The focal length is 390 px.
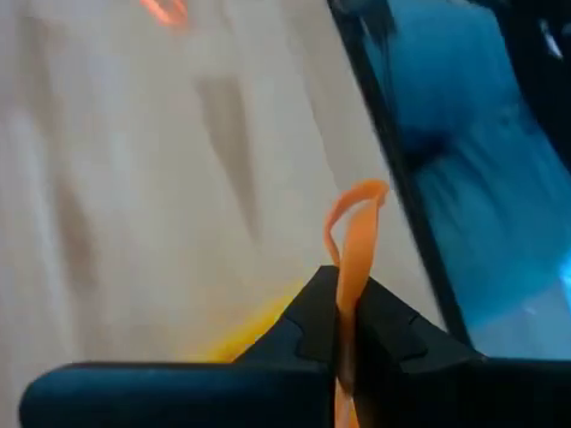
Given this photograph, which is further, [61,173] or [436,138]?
[436,138]

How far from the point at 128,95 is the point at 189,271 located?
11.3cm

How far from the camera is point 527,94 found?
0.50m

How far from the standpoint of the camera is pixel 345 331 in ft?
0.28

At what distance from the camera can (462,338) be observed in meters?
0.28

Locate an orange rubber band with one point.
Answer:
(354, 238)

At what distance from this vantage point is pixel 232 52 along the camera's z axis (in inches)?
10.94

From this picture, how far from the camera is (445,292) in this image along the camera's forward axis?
28.9cm

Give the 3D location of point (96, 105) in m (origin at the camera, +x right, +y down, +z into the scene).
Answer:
(-0.109, -0.063, 0.231)

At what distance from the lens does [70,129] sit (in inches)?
8.74

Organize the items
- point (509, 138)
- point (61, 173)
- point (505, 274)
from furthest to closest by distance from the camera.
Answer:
point (509, 138)
point (505, 274)
point (61, 173)

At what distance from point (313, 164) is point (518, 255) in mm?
339

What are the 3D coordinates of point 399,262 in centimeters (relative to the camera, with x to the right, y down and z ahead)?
(8.4, 3.6, 28.2)

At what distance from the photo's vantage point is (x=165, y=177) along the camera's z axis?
0.770 ft

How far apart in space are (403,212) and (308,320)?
242 mm

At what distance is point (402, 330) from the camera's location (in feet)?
0.22

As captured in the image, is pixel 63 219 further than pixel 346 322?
Yes

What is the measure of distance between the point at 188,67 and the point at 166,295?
0.15m
